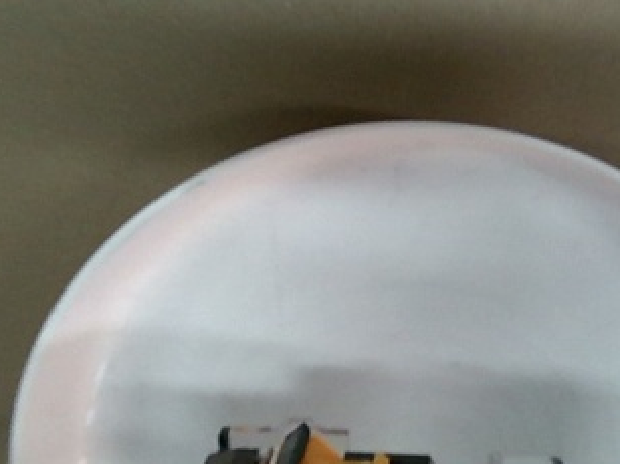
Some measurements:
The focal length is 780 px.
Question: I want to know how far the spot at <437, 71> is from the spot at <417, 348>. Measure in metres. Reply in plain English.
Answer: A string stretched from the spot at <437, 71> to the spot at <417, 348> would measure 0.066m.

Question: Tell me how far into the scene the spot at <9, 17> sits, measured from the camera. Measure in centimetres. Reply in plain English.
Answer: From where the picture was taken, the spot at <9, 17> is about 17.9cm away.

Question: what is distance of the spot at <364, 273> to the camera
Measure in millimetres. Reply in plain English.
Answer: From the viewpoint of this photo, the spot at <364, 273> is 183mm away.

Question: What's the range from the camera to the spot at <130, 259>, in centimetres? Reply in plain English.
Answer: Measured from the camera, the spot at <130, 259> is 17.5cm away.

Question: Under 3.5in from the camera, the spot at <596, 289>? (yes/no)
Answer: No.

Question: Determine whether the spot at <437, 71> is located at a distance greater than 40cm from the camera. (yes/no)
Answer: No.

